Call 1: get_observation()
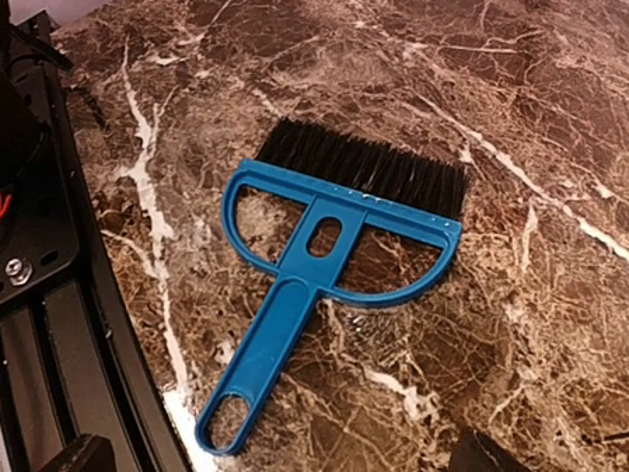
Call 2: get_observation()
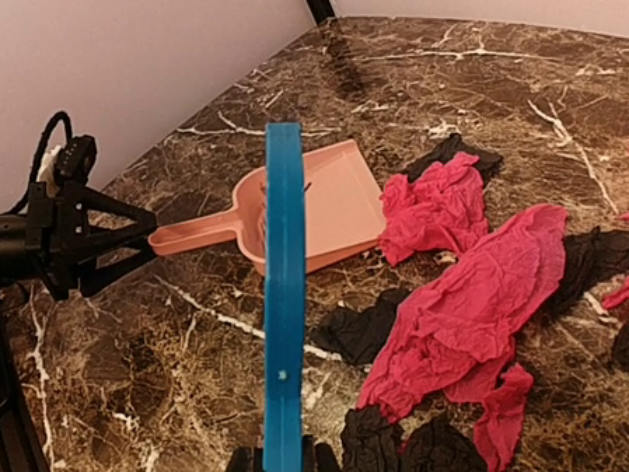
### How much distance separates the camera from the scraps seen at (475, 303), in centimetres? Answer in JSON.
{"estimate_cm": 27.5}

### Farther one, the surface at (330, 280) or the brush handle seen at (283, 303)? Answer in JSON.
{"estimate": "surface at (330, 280)"}

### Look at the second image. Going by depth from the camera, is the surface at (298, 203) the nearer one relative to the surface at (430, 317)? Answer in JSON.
{"estimate": true}

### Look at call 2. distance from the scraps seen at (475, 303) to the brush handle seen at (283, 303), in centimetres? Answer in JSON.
{"estimate_cm": 21.4}

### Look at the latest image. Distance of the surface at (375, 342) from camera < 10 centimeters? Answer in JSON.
{"estimate": false}

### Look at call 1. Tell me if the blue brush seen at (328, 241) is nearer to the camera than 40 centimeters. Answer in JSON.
{"estimate": true}

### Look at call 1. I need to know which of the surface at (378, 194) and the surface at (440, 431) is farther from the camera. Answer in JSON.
{"estimate": "surface at (378, 194)"}

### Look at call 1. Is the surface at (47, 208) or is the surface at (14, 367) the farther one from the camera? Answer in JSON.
{"estimate": "surface at (47, 208)"}

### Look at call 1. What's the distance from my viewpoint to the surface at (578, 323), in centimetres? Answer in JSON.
{"estimate_cm": 17.3}

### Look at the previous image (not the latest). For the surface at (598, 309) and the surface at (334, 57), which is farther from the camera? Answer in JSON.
{"estimate": "surface at (334, 57)"}

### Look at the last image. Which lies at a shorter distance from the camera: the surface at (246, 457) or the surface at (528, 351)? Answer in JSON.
{"estimate": "surface at (246, 457)"}

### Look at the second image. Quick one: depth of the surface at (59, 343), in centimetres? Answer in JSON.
{"estimate_cm": 42.2}

